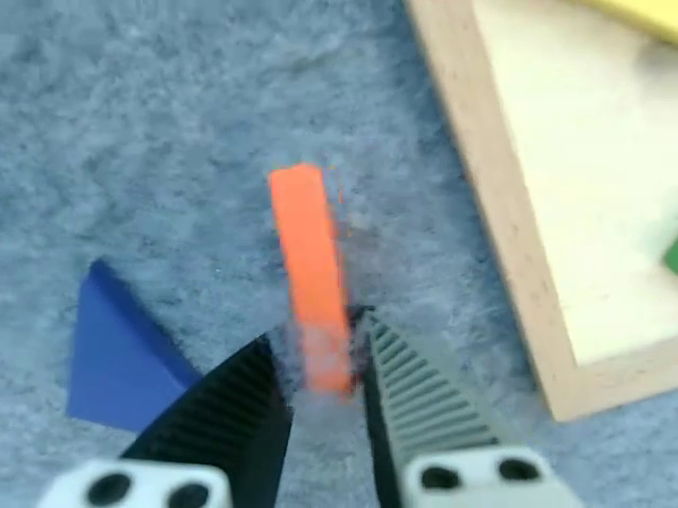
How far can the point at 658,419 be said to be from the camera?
13.4cm

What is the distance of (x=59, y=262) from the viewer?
0.355 feet

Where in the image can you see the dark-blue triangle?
[111,355]

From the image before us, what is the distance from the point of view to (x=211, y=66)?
0.09 metres

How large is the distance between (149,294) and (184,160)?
0.04 metres

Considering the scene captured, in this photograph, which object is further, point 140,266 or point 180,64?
point 140,266

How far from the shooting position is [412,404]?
92 millimetres

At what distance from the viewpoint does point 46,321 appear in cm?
11.6

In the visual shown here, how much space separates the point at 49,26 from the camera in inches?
3.35

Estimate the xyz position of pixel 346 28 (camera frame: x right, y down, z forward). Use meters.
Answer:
(0.001, -0.040, 0.085)

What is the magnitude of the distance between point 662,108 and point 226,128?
8.3 cm

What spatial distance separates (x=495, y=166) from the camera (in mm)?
89

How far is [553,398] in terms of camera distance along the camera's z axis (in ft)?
0.39

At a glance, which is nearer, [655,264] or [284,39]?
[284,39]

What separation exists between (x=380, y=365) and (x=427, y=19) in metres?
0.07

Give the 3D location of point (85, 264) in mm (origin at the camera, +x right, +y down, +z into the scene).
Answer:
(-57, 2, 108)

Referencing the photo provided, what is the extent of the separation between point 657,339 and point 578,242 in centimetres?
3.7

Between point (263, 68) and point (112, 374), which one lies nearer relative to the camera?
point (263, 68)
